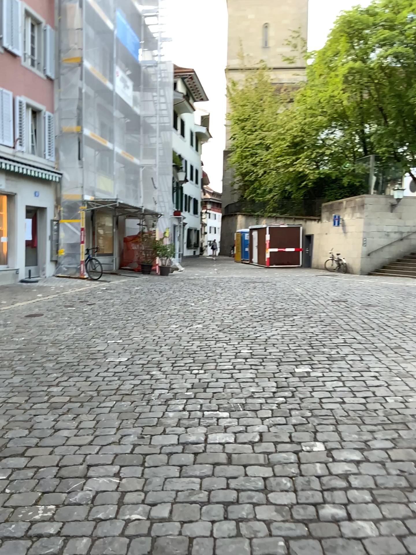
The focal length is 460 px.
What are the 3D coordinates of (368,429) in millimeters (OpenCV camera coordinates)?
(1025, 986, 2961)

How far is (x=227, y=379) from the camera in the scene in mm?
4105

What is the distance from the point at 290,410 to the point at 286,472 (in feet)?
2.93

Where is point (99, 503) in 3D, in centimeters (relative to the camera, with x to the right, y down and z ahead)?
(-53, 111, 225)

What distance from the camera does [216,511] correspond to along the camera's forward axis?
2.16 metres

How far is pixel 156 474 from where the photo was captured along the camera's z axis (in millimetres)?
2490

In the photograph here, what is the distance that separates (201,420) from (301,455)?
31.1 inches

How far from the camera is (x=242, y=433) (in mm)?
2971

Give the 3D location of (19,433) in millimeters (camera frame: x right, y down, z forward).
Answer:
(-1268, 1056, 3084)

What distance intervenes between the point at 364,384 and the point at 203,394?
136cm

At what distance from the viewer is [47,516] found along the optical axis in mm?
2166

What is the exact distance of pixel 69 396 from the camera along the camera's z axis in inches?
147

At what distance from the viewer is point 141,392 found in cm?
380

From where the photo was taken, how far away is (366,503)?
2.19m

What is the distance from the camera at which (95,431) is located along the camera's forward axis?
306 cm
